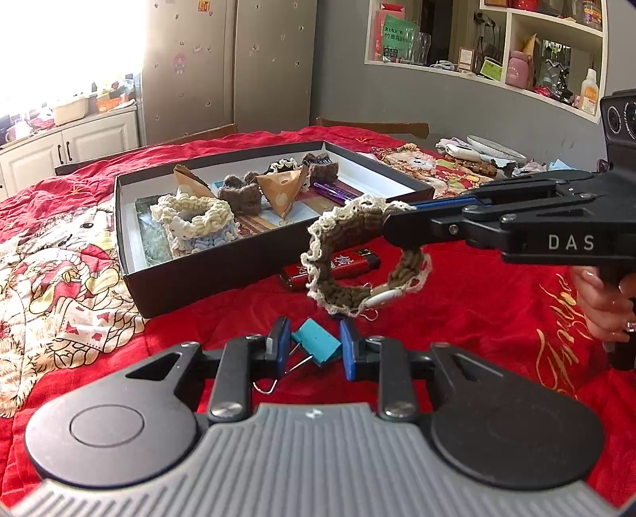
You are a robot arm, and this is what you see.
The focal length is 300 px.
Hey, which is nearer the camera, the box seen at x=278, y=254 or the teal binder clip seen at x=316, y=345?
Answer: the teal binder clip
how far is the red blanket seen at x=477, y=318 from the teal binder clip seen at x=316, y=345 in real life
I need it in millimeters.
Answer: 131mm
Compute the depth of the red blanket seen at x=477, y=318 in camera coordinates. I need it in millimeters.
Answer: 197mm
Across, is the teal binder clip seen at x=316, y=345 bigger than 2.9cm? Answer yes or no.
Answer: no
